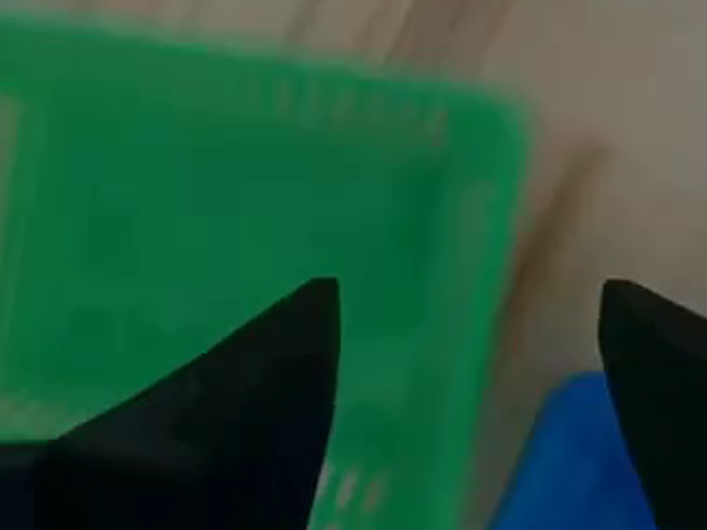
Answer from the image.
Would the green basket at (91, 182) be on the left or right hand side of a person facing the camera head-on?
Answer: Right
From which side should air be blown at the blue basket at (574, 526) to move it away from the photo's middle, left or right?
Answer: Left
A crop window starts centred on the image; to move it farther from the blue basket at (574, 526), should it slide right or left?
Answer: Left
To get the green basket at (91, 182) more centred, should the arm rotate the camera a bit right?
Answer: No
